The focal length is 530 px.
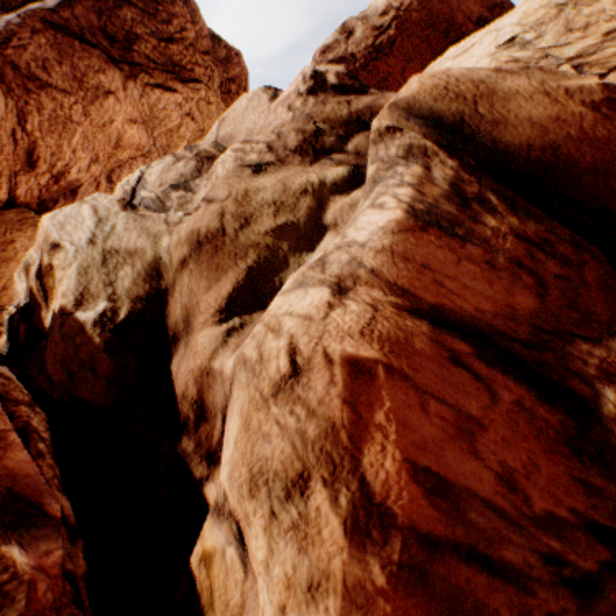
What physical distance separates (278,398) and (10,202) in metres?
25.6

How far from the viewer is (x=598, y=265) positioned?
21.8 feet

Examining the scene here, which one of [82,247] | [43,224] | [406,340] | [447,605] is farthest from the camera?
[43,224]

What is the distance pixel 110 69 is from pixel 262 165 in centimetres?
2251

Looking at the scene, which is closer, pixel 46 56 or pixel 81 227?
pixel 81 227

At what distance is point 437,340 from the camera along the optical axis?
538cm

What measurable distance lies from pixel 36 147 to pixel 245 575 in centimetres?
2522

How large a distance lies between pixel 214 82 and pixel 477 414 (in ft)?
112

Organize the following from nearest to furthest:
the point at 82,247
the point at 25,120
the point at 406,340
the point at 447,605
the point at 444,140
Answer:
1. the point at 447,605
2. the point at 406,340
3. the point at 444,140
4. the point at 82,247
5. the point at 25,120

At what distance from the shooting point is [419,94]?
25.4ft

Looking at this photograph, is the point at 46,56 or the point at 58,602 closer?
the point at 58,602

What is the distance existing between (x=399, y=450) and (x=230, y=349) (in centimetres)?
352

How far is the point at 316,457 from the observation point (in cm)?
449

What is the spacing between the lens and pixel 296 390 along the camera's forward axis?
15.3ft

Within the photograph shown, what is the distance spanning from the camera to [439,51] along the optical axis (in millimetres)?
54634

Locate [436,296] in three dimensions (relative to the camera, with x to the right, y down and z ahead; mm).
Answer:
(1407, -122, 5778)

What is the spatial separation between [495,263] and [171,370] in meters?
5.18

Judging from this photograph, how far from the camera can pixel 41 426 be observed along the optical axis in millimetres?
7763

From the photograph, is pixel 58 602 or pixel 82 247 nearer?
pixel 58 602

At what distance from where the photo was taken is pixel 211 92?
31.1 m

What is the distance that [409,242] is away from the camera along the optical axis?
6.07 metres

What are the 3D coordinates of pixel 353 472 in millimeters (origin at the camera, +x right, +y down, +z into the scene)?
(382, 1363, 4339)

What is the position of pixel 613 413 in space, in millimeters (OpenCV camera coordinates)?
(3348, 1156, 5770)
